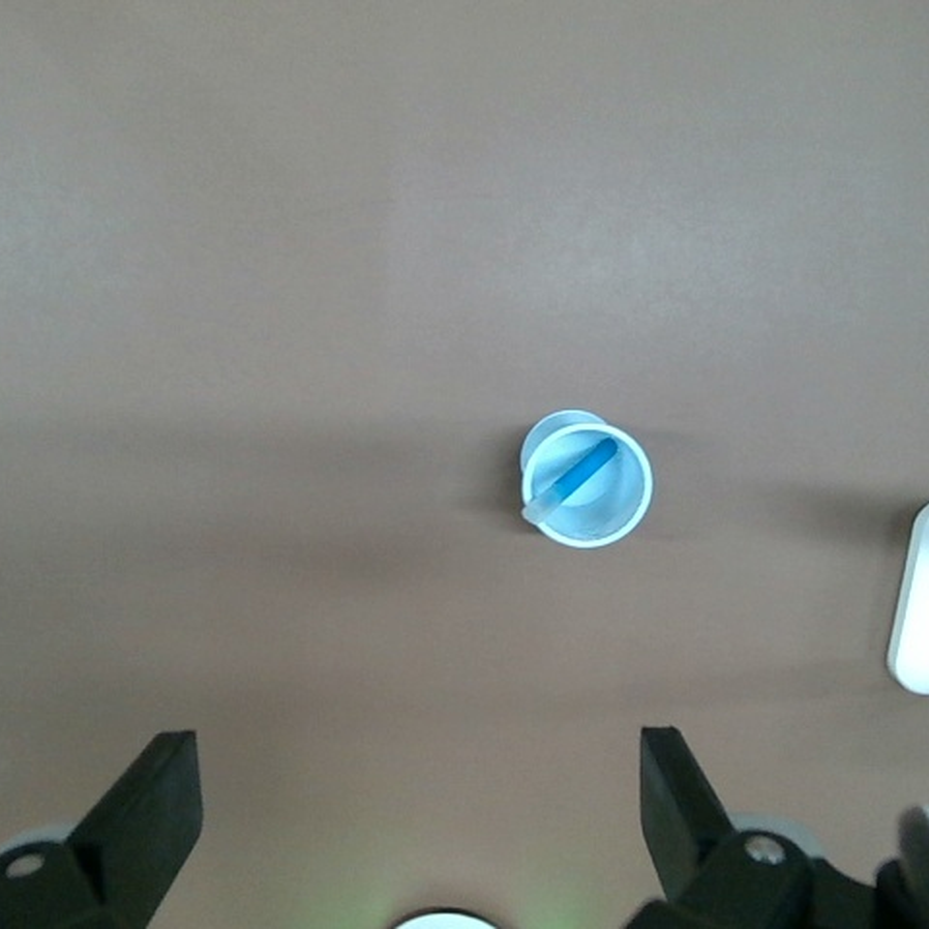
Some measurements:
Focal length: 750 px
the blue marker at [548, 502] sideways distance from gripper (centimetres; positive means right): 8
the blue marker at [548, 502] offset from the jaw tips along pointing direction (centimetres): 41
